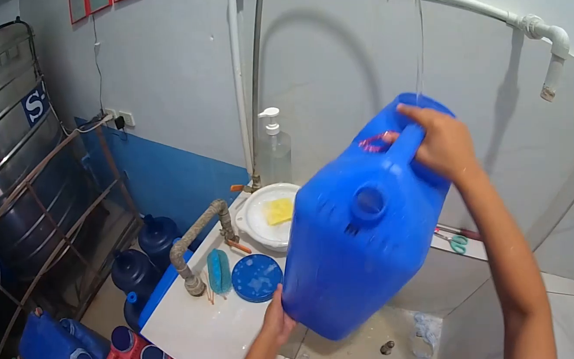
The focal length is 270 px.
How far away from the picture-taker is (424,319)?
84.0 centimetres

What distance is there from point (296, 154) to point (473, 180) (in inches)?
20.41

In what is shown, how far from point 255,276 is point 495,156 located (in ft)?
2.095

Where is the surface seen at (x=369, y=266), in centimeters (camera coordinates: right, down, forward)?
(8.4, 9.0, 25.8)

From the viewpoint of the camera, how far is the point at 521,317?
193mm

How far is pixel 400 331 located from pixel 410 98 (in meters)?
0.859

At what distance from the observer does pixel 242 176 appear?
0.936 m

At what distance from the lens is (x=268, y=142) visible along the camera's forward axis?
72.4cm

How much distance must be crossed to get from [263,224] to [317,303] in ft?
1.059

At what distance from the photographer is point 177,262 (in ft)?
1.602

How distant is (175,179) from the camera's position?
117.4cm

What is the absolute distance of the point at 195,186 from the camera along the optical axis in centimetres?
112.4

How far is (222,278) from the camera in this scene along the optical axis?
59.3cm

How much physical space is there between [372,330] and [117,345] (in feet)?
3.510

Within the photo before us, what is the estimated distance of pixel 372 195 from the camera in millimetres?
234

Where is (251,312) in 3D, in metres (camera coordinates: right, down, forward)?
(-0.089, 0.297, 0.549)

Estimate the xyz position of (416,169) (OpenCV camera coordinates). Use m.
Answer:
(0.163, -0.013, 0.309)

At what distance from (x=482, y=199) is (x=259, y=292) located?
490 millimetres
